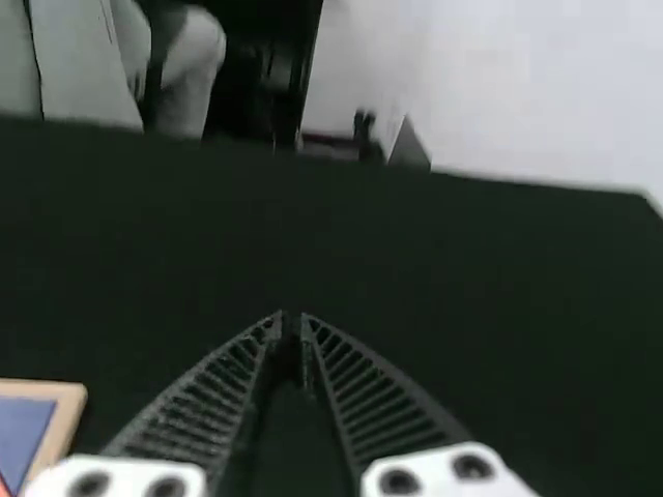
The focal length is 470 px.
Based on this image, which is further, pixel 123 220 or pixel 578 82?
pixel 578 82

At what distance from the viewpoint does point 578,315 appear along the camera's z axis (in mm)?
366

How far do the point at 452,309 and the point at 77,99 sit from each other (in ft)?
1.62

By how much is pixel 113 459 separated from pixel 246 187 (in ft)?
1.15

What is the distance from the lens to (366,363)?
105 mm

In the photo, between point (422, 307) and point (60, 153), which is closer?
point (422, 307)

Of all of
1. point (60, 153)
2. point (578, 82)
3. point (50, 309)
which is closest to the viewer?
point (50, 309)

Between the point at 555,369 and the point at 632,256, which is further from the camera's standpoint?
the point at 632,256

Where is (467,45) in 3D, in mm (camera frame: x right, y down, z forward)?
(360, -498, 1198)

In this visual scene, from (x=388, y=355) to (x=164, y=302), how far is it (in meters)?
0.15

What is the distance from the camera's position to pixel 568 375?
32.2 cm

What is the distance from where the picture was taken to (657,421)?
305mm

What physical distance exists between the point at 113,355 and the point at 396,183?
29.1cm

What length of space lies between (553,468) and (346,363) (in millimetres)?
233

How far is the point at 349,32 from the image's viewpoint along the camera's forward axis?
158.9cm

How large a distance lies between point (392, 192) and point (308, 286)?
152 millimetres

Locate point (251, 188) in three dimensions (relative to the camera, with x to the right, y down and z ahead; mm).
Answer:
(-66, -46, 415)

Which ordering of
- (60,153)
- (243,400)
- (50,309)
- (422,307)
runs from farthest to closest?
(60,153)
(422,307)
(50,309)
(243,400)

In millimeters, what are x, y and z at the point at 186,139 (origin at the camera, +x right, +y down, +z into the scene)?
(-133, -98, 453)

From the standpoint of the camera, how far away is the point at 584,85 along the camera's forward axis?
0.94 meters

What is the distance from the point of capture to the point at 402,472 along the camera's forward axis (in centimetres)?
7.6

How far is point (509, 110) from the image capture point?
1.13 m

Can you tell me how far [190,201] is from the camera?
0.39 m
